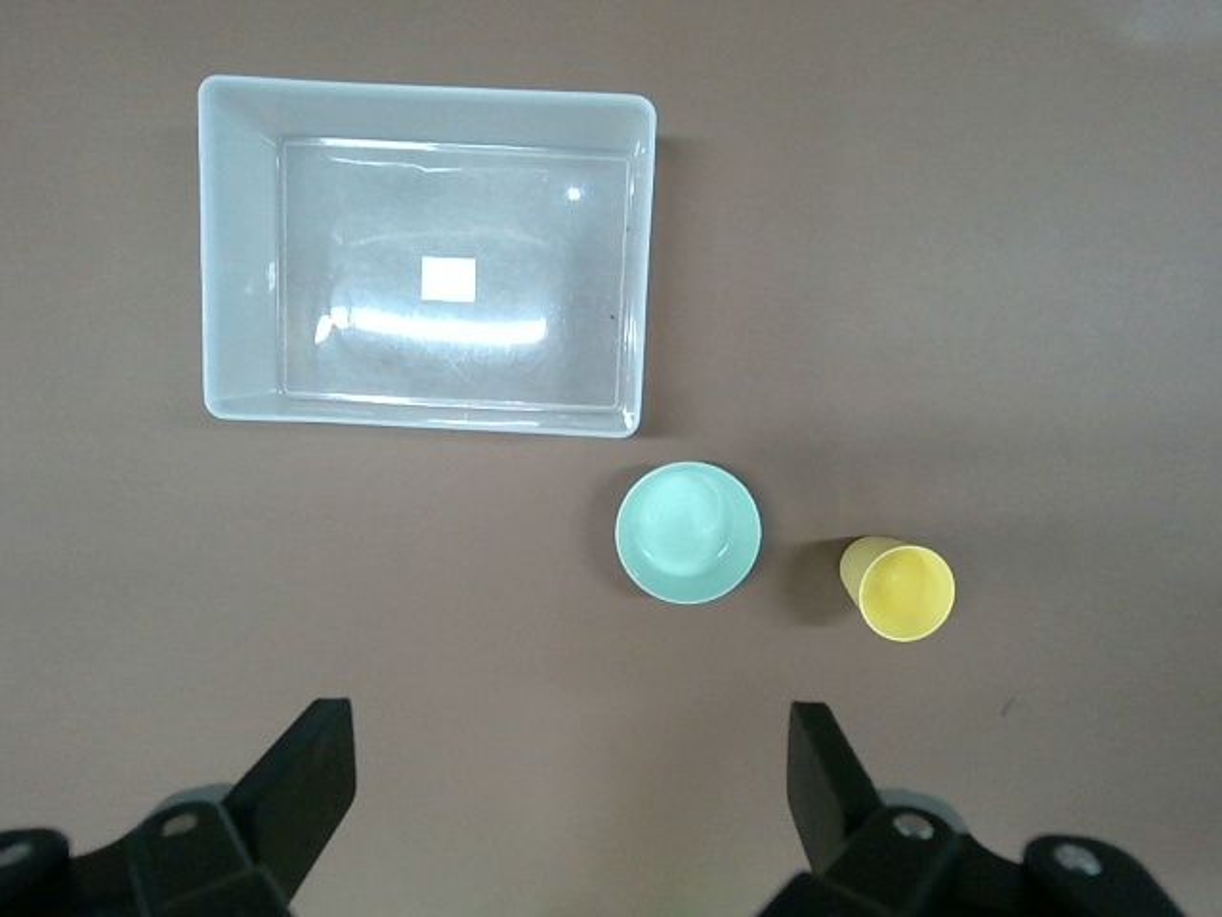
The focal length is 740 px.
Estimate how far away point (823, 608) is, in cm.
66.6
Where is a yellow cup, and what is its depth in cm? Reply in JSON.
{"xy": [902, 587], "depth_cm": 62.5}
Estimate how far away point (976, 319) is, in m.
0.633
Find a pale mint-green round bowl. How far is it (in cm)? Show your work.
Position in the image: (690, 533)
Edge pixels: (615, 533), (760, 533)
Size in pixels = 760 - 615 = 145 px
Actual size ≈ 12.3 cm
Distance = focal length · actual size / size in pixels = 740 · 12.3 / 145 = 62.8 cm
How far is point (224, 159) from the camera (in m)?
0.541
